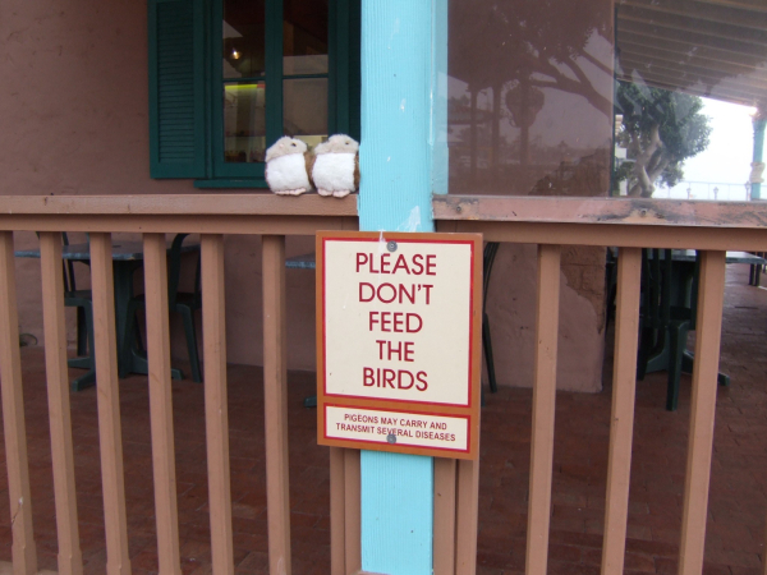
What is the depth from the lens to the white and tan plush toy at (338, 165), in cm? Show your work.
Opposite edges: (338, 134), (338, 197)
Actual span parallel to the image plane ≈ 14.9 cm
Span in pixels = 197 − 134 = 63 px
Focal length ≈ 640 px
Distance from the camera = focal length × actual span / span in pixels = 640 × 14.9 / 63 = 151.4 cm
